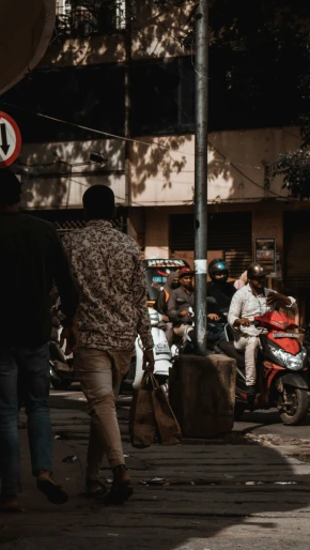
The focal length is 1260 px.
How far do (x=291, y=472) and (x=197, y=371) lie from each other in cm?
249

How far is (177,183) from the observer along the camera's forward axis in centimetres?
2830

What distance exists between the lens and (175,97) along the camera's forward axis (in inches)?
1123

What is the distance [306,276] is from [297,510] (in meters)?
20.0

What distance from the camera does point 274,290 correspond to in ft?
46.5

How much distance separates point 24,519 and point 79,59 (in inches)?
943

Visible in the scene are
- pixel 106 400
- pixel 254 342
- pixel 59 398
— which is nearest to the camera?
pixel 106 400

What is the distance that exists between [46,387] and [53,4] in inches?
119

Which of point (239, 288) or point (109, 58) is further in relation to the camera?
point (109, 58)

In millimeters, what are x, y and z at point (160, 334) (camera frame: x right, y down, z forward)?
(72, 723, 15313)

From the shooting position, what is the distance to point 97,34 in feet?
96.7

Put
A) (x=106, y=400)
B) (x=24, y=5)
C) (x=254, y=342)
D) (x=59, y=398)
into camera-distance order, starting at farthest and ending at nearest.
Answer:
(x=59, y=398) > (x=254, y=342) > (x=24, y=5) > (x=106, y=400)

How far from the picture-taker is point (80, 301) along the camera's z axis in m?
7.57

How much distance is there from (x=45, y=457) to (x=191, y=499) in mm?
1074

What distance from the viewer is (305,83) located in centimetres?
2305

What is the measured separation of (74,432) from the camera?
1158 cm

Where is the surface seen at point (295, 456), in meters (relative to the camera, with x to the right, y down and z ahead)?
(1.13, 1.45, 10.08)

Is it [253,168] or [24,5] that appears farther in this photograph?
[253,168]

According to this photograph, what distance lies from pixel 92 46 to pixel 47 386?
2316 centimetres

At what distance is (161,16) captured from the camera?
28545mm

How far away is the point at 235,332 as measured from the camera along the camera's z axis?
13.3 m

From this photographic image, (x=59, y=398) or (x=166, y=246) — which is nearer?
(x=59, y=398)

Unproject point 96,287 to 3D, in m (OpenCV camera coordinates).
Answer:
(-0.35, 0.07, 7.52)
